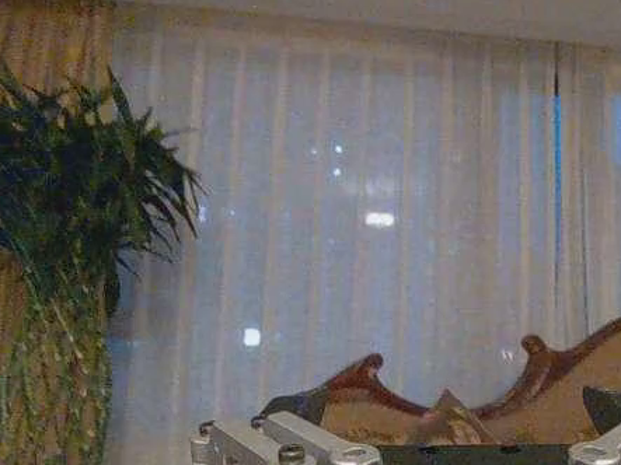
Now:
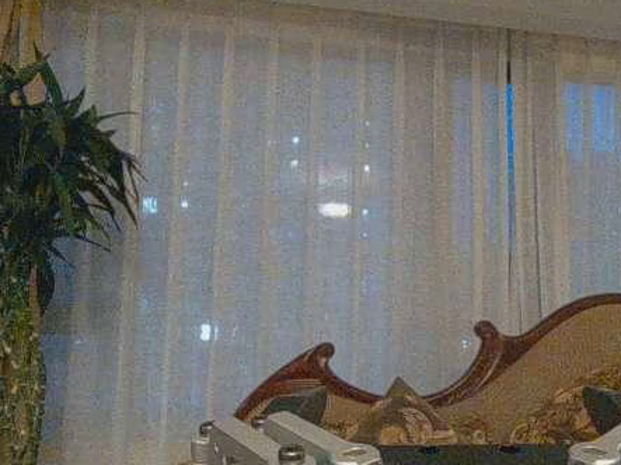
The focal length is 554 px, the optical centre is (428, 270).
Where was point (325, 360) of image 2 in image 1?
[375, 371]
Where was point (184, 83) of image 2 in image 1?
[240, 100]
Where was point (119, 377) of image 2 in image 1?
[176, 382]
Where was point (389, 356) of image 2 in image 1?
[434, 367]
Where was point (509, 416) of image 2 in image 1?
[557, 431]
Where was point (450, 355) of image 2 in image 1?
[497, 368]
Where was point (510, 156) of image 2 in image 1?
[557, 168]
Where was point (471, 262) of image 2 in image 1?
[517, 274]
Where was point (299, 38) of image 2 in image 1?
[349, 55]
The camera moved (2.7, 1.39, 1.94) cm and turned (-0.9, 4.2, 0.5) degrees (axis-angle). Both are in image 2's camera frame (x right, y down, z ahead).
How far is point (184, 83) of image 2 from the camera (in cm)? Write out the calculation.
Match in image 1: (240, 100)
Lens distortion: small
Without the rotation = (240, 100) rotated by (0.9, -4.2, -0.5) degrees = (191, 87)
Disparity in x = 191 - 184 = 7 px, too small to triangulate
Estimated depth ~ 244.4 cm
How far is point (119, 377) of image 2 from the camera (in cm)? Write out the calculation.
Match in image 1: (176, 382)
Lens distortion: small
Without the rotation = (176, 382) rotated by (0.9, -4.2, -0.5) degrees = (127, 379)
Disparity in x = 127 - 119 = 8 px, too small to triangulate
Estimated depth ~ 231.3 cm
